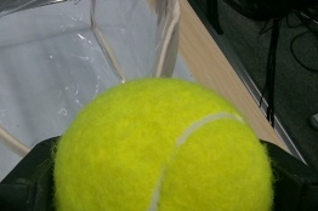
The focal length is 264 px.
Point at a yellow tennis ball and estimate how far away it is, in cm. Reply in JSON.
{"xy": [163, 183], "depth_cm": 6.0}
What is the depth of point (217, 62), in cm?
47.1
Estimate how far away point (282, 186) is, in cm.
7.7
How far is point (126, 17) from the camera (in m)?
0.449
